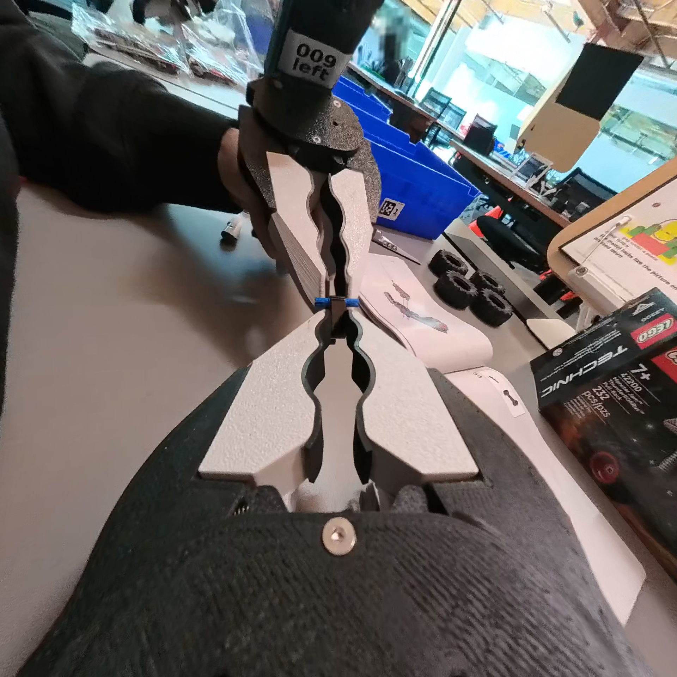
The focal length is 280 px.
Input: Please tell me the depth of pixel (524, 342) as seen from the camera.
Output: 16 in
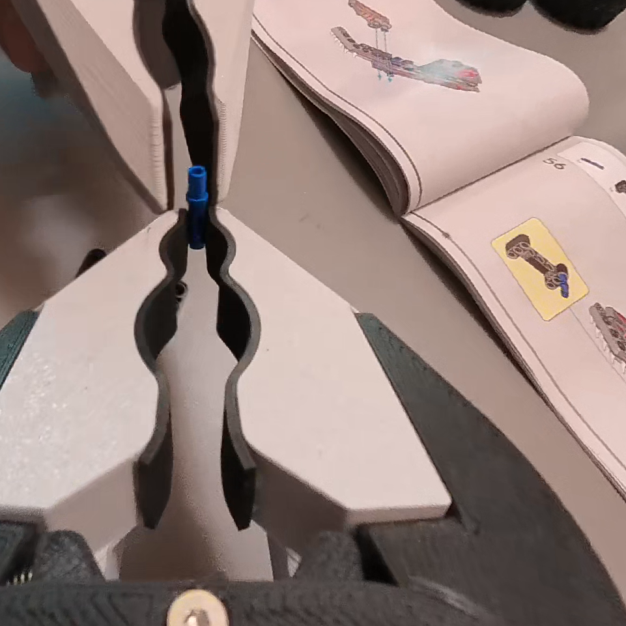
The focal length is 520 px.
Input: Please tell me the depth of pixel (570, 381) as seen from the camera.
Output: 9 in
